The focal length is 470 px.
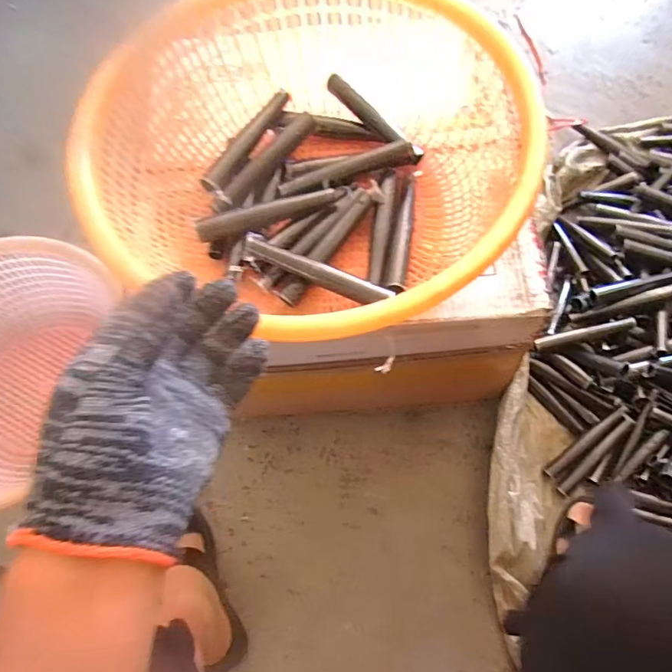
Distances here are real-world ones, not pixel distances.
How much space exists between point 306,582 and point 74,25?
1.411 meters

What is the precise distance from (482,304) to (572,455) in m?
0.338

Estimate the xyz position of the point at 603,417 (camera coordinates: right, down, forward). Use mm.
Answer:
(403, 125, 657)

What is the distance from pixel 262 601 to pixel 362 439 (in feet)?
0.883

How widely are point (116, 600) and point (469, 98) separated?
0.539 m

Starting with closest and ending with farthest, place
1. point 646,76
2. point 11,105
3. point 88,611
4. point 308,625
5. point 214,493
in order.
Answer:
point 88,611
point 308,625
point 214,493
point 646,76
point 11,105

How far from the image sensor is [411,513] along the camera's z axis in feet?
2.193

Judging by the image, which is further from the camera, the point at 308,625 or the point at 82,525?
the point at 308,625

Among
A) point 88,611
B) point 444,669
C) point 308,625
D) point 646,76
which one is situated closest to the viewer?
point 88,611

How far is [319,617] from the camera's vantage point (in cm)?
63.4

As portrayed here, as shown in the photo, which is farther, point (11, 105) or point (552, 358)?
point (11, 105)

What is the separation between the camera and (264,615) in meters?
0.642

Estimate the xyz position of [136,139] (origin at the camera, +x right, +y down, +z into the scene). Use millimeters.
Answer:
(-194, -191, 505)

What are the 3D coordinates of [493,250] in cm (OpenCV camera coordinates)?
(12.3, -6.4, 35.6)

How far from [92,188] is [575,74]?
0.966 meters

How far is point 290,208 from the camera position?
1.641ft

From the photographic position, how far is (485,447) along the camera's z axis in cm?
69.6

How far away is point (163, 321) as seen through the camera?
231mm

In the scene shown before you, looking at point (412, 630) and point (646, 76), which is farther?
point (646, 76)

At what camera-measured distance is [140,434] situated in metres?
0.213

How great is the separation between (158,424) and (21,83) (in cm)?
126.1

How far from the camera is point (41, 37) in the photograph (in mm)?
1229

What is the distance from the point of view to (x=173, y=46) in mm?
511
